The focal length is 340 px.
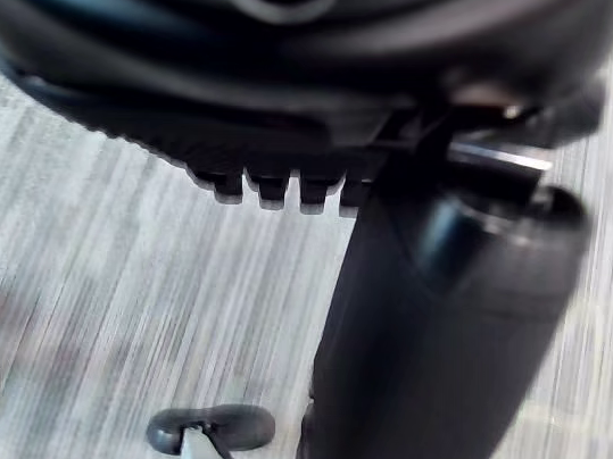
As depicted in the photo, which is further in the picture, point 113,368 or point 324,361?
point 113,368

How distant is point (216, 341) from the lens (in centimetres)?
51.8

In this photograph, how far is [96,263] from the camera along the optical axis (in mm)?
499

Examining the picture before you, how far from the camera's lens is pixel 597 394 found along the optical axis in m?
0.746

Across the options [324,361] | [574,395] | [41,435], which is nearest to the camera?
[324,361]

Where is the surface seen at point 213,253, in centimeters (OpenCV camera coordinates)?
(-14.8, 3.9, 53.6)

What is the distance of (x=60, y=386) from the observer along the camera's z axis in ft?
1.518

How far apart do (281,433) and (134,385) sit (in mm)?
237

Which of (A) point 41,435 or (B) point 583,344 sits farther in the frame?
(B) point 583,344

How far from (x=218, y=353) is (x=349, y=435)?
1.658 feet

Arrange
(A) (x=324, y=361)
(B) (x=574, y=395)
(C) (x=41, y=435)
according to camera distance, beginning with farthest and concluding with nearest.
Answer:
1. (B) (x=574, y=395)
2. (C) (x=41, y=435)
3. (A) (x=324, y=361)

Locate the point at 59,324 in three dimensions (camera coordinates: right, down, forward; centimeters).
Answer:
(-35.3, 13.6, 47.5)

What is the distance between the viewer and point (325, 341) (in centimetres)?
6.5

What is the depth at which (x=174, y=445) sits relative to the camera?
48.5cm

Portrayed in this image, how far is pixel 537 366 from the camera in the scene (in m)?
0.049

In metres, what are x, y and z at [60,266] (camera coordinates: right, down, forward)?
(-0.358, 0.054, 0.488)

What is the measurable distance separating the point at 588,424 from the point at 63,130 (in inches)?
46.36

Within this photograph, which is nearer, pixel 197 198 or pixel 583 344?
pixel 197 198

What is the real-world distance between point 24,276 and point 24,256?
2.9 centimetres

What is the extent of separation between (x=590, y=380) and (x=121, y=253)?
39.33 inches

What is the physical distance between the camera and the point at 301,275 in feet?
1.869

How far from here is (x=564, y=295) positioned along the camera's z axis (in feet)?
0.143

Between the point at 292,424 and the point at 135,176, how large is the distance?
46.6 centimetres
